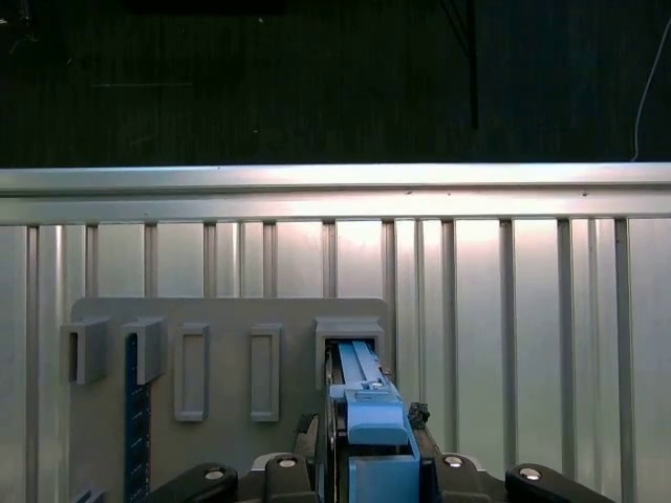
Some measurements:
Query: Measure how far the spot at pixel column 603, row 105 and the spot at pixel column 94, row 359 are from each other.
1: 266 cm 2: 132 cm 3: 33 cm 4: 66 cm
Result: 2
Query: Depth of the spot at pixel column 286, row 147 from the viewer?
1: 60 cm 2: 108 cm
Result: 2
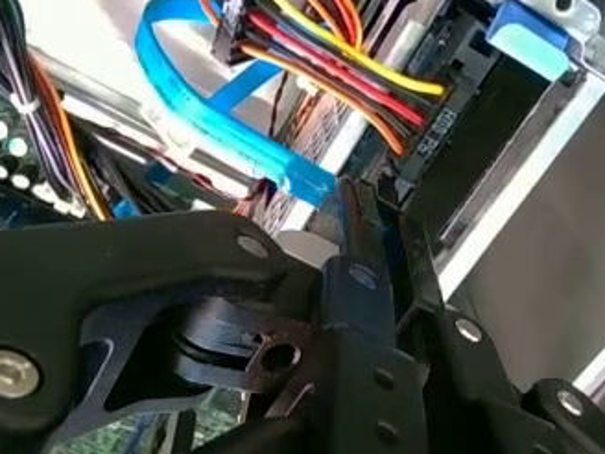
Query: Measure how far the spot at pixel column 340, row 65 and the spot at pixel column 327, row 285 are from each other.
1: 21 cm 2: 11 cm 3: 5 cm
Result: 3
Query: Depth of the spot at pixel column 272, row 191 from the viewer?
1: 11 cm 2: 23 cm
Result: 2
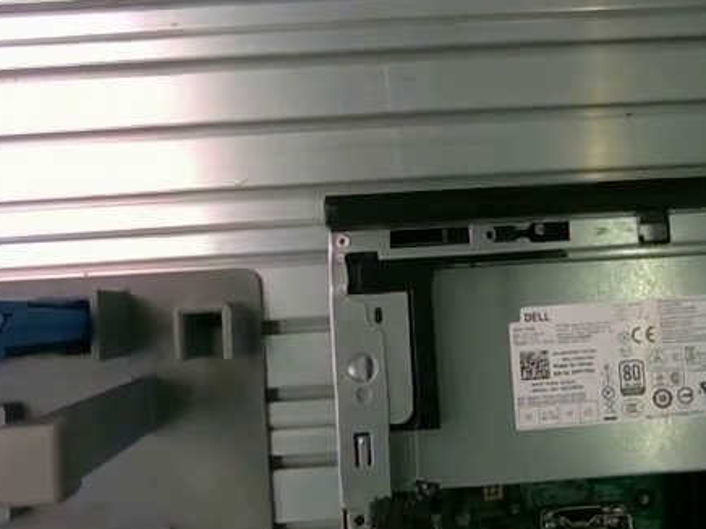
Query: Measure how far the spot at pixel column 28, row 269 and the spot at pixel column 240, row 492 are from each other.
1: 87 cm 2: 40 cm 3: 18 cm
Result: 3
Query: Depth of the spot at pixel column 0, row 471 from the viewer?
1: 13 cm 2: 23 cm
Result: 2
